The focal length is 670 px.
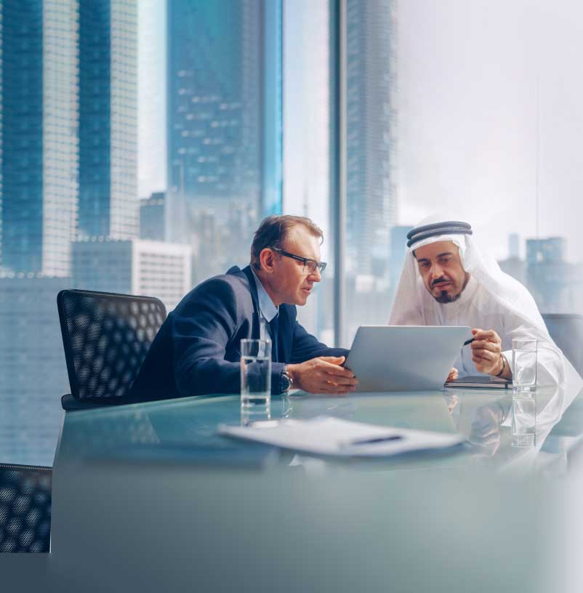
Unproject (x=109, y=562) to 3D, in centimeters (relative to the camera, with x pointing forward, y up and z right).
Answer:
(82, -33, -22)

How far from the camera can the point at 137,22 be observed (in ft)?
13.4

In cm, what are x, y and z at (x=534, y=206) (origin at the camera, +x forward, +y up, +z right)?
(338, 45, 123)

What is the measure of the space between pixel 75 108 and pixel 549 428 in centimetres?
367

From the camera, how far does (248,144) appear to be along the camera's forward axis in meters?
4.12

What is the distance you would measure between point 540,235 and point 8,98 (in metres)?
3.17

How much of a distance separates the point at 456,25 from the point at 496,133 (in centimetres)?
64

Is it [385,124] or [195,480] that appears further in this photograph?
[385,124]

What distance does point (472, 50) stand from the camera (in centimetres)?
352

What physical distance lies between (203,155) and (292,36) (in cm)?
89

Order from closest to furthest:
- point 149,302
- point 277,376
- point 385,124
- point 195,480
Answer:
point 195,480 < point 277,376 < point 149,302 < point 385,124

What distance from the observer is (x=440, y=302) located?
270cm

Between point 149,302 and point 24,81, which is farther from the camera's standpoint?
point 24,81

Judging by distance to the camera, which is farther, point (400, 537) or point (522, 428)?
point (522, 428)

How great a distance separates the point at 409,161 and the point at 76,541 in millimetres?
3227

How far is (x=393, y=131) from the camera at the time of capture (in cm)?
383

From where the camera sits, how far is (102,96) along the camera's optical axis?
407cm

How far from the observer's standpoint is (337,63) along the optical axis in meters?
3.81

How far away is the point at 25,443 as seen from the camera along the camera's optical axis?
13.4 ft

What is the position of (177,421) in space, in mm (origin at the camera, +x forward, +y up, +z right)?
(1201, -224, -204)

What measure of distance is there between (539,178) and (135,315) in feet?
7.24

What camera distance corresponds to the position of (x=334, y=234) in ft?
12.7

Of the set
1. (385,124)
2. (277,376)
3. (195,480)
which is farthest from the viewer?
(385,124)
